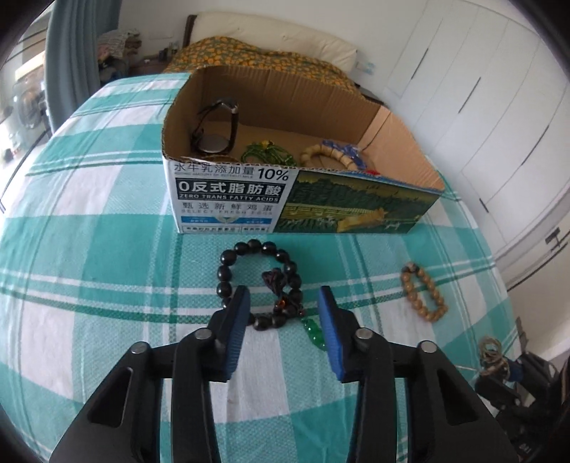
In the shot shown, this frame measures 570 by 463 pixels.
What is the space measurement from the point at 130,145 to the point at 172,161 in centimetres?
18.6

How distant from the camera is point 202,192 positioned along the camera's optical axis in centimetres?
14.4

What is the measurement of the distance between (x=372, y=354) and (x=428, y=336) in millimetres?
187

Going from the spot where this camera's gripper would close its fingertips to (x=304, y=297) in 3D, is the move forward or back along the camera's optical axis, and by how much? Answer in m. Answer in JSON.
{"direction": "forward", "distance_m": 0.047}

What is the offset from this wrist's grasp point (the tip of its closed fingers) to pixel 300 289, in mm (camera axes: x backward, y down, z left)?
(-50, 10, -15)

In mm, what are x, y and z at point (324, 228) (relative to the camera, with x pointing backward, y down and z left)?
(-213, -7, -41)

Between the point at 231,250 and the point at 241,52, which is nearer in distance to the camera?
the point at 231,250

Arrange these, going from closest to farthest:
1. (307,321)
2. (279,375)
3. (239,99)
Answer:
1. (279,375)
2. (307,321)
3. (239,99)

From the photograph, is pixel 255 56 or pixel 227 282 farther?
pixel 255 56

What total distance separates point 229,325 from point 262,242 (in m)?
0.118

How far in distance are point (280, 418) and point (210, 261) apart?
0.134 metres

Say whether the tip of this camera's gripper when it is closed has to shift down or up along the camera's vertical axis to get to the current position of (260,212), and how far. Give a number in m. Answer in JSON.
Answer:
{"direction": "up", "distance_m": 0.053}

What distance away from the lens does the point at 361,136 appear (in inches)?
13.47

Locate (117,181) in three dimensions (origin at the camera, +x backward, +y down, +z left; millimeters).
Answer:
(-187, -60, 182)

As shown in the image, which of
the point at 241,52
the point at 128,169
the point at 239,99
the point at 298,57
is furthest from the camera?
the point at 298,57

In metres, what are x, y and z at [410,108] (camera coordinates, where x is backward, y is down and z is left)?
(-1.853, -1.420, -1.422)

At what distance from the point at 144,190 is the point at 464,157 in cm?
221.0

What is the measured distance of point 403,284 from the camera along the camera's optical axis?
0.698 feet

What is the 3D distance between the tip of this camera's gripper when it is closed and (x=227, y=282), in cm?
5.0

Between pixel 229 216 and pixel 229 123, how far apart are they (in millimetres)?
191

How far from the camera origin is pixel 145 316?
0.131 m

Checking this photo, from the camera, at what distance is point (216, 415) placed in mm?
107

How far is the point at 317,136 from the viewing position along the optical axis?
333mm

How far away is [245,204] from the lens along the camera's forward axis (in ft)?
0.535

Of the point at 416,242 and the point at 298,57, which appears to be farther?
the point at 298,57

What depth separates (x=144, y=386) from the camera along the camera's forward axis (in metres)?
0.048

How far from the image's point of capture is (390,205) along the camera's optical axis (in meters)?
0.196
